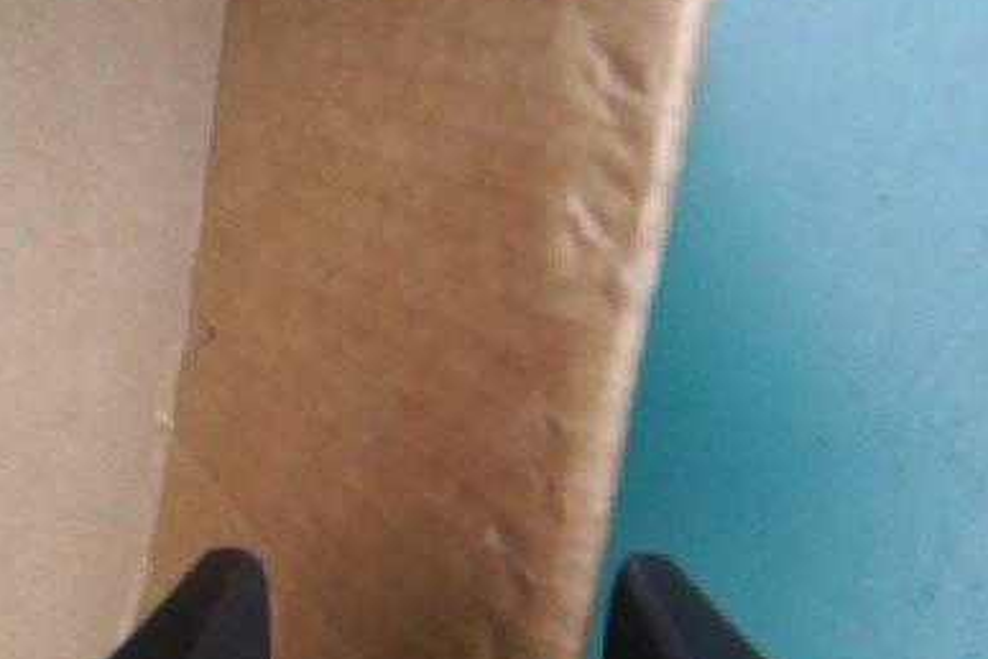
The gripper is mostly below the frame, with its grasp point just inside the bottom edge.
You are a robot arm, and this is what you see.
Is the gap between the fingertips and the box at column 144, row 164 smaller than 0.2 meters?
yes

